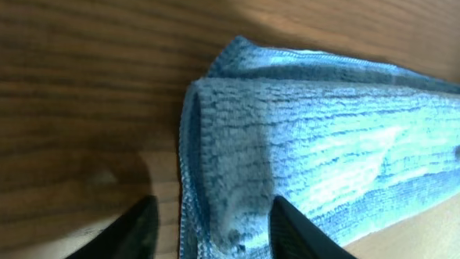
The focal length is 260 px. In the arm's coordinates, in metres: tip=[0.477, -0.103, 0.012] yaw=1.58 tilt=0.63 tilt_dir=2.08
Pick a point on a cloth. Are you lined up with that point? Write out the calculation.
Cloth: at (320, 128)
Spot straight below the gripper: (209, 208)
Gap right in the picture ~ 0.054 m
Gap up in the picture ~ 0.026 m
Picture right, in the arm's axes = (cos(yaw), sin(yaw)) = (cos(1.58), sin(1.58)) = (-0.009, 1.000)
Picture up, in the arm's axes = (-sin(yaw), cos(yaw)) = (-1.000, -0.009)
Move = gap right * picture right + gap up * picture up = 0.054 * (-0.009, 1.000) + 0.026 * (-1.000, -0.009) = (-0.026, 0.054) m
Goal = tip + move = (0.477, -0.103) + (-0.026, 0.054) = (0.451, -0.049) m
Length of the move = sqrt((-0.026)**2 + 0.054**2) = 0.060 m
Lined up (within 0.02 m)? 0.060 >= 0.02, so no
